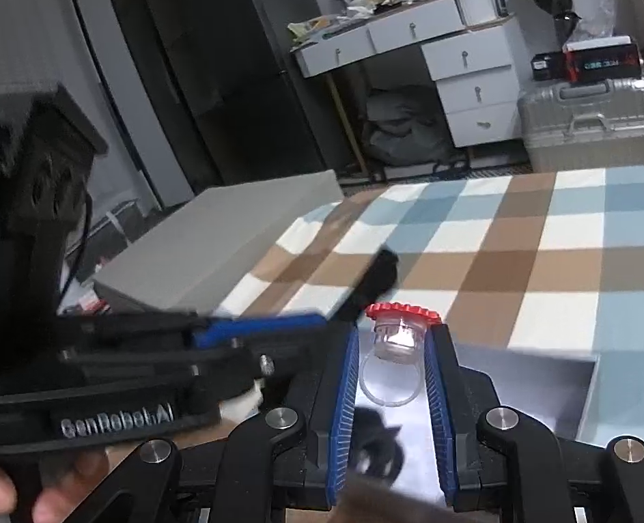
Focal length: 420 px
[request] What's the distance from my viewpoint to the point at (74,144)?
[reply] approximately 5.6 inches
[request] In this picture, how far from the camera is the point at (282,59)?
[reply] approximately 72.5 inches
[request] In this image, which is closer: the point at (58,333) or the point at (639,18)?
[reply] the point at (58,333)
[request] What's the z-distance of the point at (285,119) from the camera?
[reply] approximately 79.5 inches
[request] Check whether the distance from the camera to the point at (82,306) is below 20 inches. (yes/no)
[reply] no
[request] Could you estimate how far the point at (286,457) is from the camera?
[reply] approximately 3.0 inches
